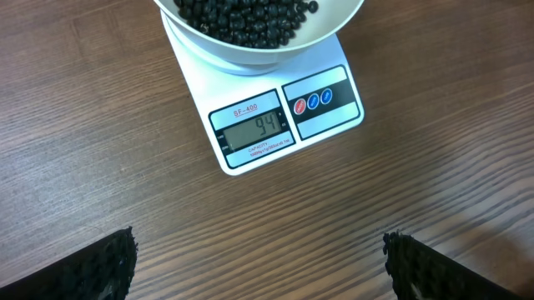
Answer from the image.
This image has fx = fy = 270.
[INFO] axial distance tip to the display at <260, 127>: 6.5 inches
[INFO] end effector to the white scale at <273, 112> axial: 6.8 inches
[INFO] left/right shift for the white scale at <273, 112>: 0.2 inches right
